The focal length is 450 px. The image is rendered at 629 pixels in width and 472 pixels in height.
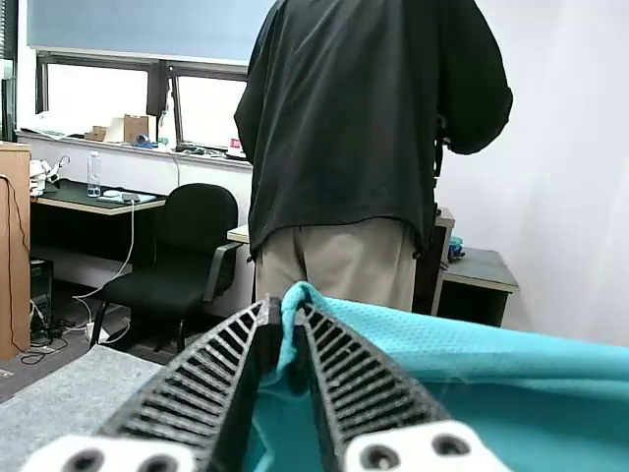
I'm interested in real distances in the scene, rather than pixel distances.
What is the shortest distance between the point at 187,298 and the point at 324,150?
1083mm

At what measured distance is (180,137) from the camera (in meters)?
2.257

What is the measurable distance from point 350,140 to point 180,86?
69.97 inches

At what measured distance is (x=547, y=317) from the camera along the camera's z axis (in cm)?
177.0

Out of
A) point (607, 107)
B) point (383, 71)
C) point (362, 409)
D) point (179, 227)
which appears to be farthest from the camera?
point (179, 227)

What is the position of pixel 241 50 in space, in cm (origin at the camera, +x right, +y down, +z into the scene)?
(-27.8, -81.0, 201.9)

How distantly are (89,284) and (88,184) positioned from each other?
1.697 ft

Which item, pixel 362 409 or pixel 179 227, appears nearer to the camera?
pixel 362 409

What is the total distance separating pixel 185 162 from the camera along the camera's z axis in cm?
213.3

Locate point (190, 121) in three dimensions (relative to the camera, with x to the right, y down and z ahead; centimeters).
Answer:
(-56.3, -54.5, 223.6)

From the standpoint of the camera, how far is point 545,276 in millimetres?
1758

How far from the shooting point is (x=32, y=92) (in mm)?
2420

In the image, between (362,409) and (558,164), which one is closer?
(362,409)

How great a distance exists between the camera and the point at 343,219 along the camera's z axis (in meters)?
0.693

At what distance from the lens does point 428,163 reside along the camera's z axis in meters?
0.723

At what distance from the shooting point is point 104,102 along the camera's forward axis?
93.44 inches

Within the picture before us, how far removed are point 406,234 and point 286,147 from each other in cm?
24.3

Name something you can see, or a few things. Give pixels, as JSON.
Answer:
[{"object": "teal shirt", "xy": [471, 364]}]
